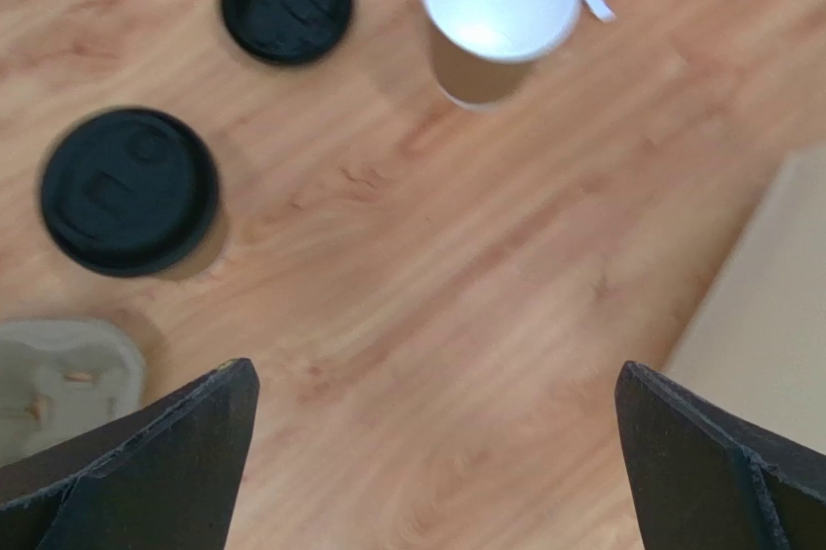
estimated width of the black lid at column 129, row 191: 82 mm.
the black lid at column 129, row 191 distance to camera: 312 mm.
